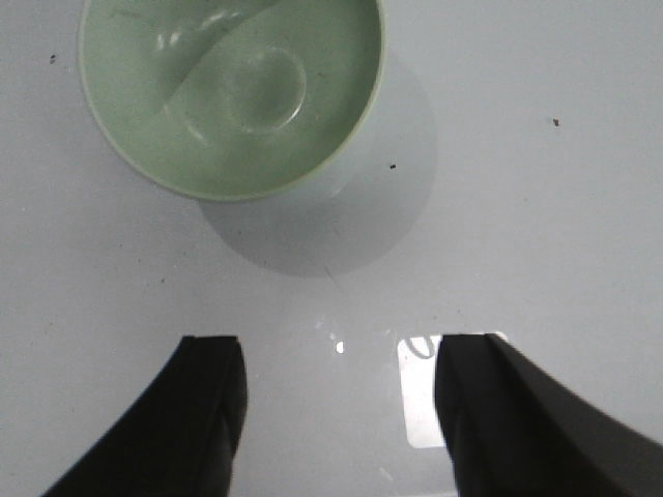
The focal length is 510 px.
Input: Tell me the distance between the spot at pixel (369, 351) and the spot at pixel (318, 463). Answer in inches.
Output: ~2.6 in
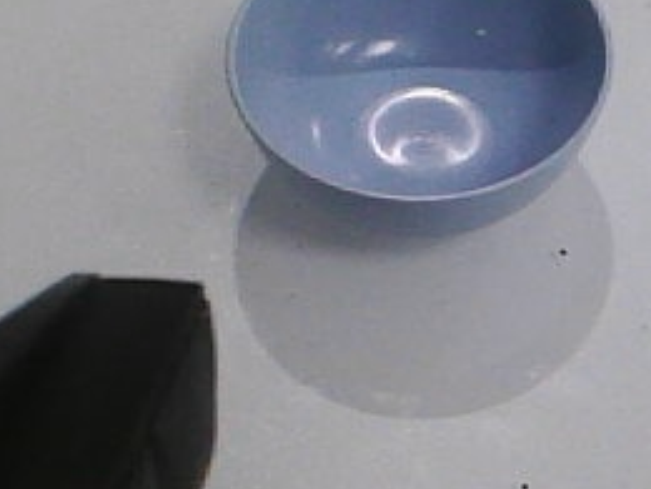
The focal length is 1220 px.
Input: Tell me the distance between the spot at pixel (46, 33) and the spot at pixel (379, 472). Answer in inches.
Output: ~9.3 in
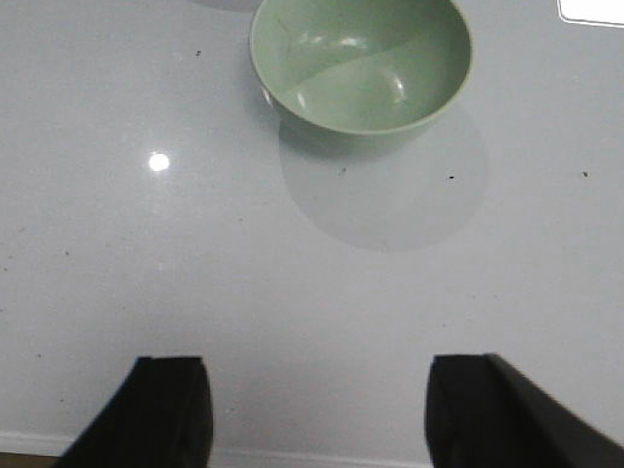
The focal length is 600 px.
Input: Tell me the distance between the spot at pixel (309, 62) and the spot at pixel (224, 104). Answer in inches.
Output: ~2.8 in
